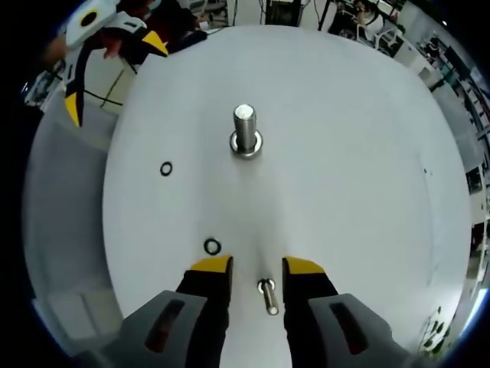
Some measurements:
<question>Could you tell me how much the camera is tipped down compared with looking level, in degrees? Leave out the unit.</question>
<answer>75</answer>
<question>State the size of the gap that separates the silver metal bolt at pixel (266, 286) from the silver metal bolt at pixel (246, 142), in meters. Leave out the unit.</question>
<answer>0.127</answer>
